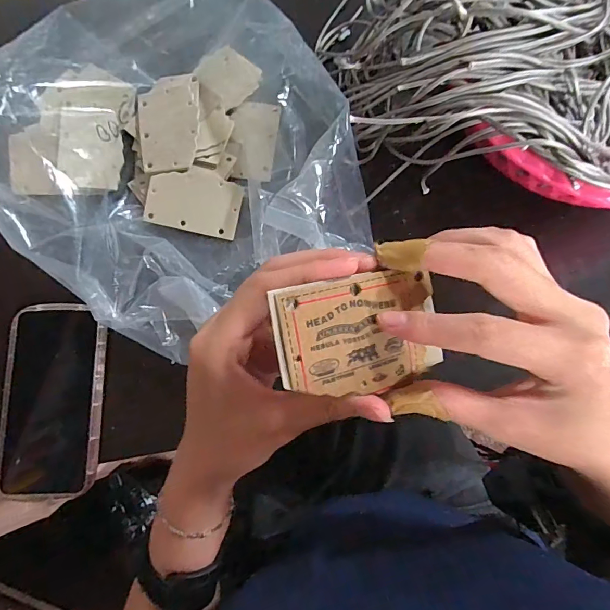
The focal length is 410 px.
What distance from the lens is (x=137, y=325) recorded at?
1.121 ft

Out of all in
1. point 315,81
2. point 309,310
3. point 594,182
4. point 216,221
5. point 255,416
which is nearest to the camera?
point 309,310

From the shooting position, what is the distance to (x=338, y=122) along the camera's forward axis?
31.9 centimetres

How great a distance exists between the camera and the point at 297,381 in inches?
6.66

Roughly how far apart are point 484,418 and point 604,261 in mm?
299

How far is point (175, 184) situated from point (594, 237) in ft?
1.29

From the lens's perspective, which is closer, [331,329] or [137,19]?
[331,329]

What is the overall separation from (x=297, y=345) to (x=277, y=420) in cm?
4.7

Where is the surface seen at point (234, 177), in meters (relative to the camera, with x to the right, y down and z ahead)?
(-0.069, -0.124, 0.395)

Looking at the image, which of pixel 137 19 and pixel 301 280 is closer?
pixel 301 280

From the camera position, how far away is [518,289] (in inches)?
6.65

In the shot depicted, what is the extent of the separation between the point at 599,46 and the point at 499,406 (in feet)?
1.06

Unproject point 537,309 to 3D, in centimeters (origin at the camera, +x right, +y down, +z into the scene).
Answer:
(9.7, 0.2, 17.0)

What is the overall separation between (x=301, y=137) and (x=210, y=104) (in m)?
0.12

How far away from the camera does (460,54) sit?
0.29 meters

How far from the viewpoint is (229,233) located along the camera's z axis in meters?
0.38

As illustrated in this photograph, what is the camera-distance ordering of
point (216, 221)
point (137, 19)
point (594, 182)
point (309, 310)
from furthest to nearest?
point (137, 19) > point (216, 221) > point (594, 182) > point (309, 310)

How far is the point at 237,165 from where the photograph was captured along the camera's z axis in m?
0.40

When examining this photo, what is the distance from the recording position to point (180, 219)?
37.8 cm

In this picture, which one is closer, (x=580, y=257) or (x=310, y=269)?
(x=310, y=269)

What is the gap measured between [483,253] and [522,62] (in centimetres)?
21.2

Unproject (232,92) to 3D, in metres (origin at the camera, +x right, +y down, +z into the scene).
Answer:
(-0.071, -0.207, 0.397)

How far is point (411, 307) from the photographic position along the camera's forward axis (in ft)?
0.62
